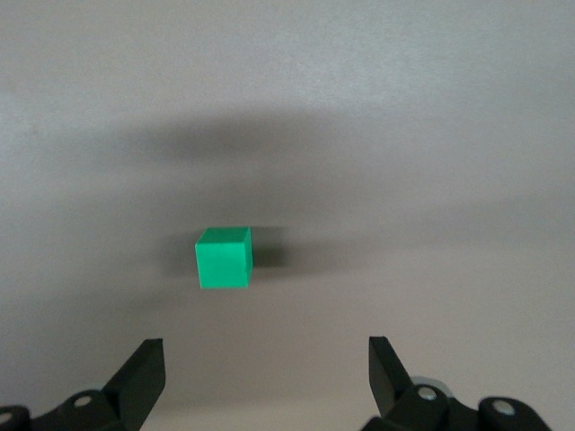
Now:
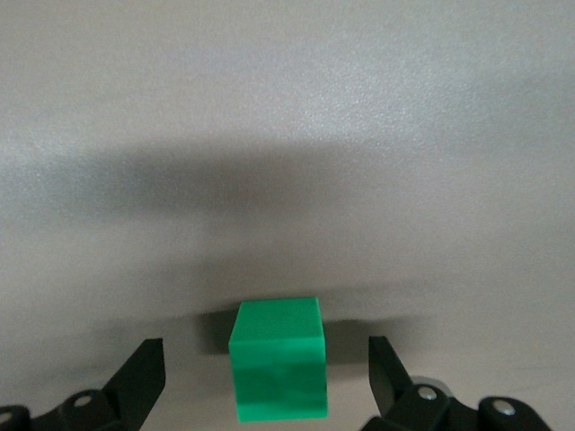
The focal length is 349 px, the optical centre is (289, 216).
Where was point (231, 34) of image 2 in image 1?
[201, 75]
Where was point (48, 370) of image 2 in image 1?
[98, 261]
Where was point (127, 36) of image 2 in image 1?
[143, 74]
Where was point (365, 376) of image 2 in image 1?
[279, 272]
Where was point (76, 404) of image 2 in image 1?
on the gripper
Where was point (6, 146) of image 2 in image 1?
[77, 133]
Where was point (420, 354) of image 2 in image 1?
[311, 260]
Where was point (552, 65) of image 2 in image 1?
[378, 98]
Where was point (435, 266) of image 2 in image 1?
[317, 208]
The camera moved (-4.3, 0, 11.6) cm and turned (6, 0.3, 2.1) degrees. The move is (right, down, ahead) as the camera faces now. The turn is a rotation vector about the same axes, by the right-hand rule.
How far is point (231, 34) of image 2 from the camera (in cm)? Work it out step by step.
Match in image 1: (201, 75)
Lens distortion: small
Without the rotation = (201, 75) rotated by (-6, -0.3, -2.1) degrees = (198, 119)
Disparity in y = 119 - 34 = 85 px
Pixels from centre = 119 - 216 = -97 px
Depth = (focal length * move down - pixels from centre * move ahead) / disparity = (349 * 0 - (-97) * 11.6) / 85 = (0 - (-1125.2)) / 85 = 1125.2 / 85 = 13.2 cm
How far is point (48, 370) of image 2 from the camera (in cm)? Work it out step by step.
Match in image 1: (98, 261)
Lens distortion: small
Without the rotation = (98, 261) rotated by (-6, -0.3, -2.1) degrees = (94, 306)
Disparity in y = 306 - 370 = -64 px
Pixels from centre = 306 - 216 = 90 px
Depth = (focal length * move down - pixels from centre * move ahead) / disparity = (349 * 0 - 90 * 11.6) / (-64) = (0 - 1044) / (-64) = -1044 / (-64) = 16.3 cm
